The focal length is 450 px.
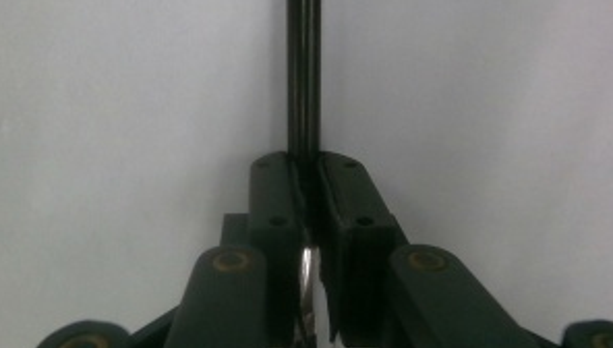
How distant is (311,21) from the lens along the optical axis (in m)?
0.09

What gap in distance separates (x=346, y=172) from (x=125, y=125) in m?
0.05

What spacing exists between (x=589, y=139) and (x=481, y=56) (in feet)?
0.12

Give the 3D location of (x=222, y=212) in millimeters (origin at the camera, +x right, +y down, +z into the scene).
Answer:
(-21, 9, 108)

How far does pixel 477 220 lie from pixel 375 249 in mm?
56

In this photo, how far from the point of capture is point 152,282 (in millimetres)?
109

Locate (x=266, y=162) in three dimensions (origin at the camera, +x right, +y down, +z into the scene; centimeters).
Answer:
(-0.9, -0.2, 9.4)

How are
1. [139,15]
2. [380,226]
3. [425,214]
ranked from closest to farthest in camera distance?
[380,226] < [139,15] < [425,214]

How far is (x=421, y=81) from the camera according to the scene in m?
0.11

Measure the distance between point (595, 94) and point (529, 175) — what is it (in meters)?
0.03

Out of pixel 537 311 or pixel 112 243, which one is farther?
pixel 537 311

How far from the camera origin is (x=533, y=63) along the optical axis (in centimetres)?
11.3

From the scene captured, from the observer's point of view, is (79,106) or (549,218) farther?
(549,218)

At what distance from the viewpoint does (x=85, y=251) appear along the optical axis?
0.10 meters

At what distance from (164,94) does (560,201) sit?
0.339 feet

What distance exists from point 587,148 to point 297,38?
81mm

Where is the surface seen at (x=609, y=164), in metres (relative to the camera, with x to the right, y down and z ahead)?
(0.077, -0.003, 0.123)

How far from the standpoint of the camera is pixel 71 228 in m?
0.10

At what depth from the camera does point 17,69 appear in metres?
0.09

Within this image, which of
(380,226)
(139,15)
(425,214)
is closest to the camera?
(380,226)

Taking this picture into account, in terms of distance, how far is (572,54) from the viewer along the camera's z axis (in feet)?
0.38

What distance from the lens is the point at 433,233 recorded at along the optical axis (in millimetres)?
118
